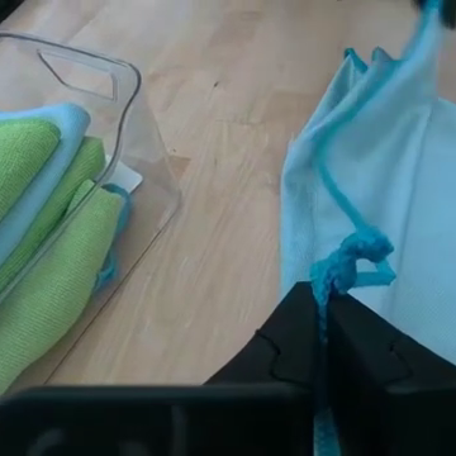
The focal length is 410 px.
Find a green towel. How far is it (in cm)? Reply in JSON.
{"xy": [32, 321], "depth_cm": 24.3}
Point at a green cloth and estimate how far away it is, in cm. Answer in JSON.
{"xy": [86, 166], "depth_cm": 28.1}
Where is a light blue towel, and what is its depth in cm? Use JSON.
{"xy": [66, 114], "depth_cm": 27.7}
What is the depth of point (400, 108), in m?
0.325
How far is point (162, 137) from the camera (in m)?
0.365
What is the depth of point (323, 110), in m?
0.339
